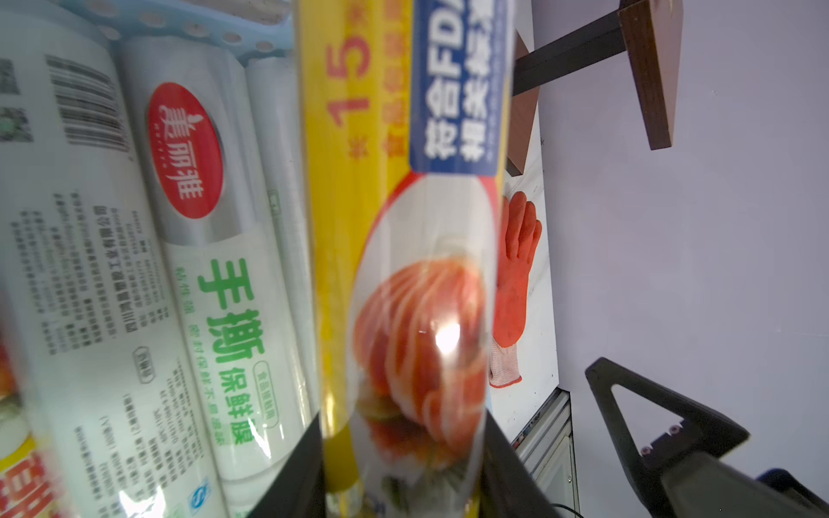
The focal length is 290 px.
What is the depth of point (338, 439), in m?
0.060
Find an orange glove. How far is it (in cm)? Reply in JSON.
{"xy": [519, 223], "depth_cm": 37.0}
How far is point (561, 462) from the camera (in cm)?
50.7
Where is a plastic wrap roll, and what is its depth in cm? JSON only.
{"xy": [185, 83], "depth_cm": 12.3}
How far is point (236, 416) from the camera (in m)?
0.135
